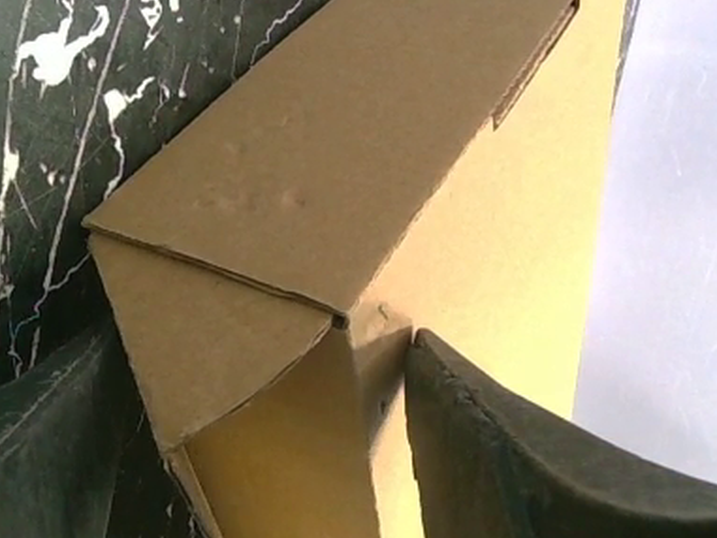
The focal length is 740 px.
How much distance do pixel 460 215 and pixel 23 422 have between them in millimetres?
91

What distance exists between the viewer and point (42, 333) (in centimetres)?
13.8

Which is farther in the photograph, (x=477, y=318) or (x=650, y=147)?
(x=650, y=147)

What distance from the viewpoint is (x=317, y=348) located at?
120 mm

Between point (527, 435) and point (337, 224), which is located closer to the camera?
point (527, 435)

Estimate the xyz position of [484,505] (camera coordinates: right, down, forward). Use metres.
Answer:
(0.015, 0.028, 0.091)

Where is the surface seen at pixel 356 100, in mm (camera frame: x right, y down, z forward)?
(-1, -36, 158)

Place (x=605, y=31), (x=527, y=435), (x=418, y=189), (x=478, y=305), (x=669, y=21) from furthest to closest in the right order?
(x=669, y=21) > (x=605, y=31) > (x=478, y=305) > (x=418, y=189) > (x=527, y=435)

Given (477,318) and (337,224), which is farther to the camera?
(477,318)

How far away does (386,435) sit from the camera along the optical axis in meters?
0.14

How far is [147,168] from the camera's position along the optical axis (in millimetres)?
148

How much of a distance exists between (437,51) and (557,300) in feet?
0.35

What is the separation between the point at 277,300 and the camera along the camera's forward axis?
119 mm

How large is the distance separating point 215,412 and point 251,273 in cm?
2.6

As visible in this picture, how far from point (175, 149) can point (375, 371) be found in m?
0.06

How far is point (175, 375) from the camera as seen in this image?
0.11 meters

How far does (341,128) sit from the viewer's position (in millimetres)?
151

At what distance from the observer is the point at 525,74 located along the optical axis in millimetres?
166

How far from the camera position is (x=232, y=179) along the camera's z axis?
0.462 ft

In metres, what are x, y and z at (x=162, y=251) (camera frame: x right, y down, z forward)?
(-0.035, -0.003, 0.129)

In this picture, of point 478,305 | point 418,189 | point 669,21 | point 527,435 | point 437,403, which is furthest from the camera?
point 669,21

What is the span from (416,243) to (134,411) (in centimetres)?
8.3

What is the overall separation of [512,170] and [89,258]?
96 mm
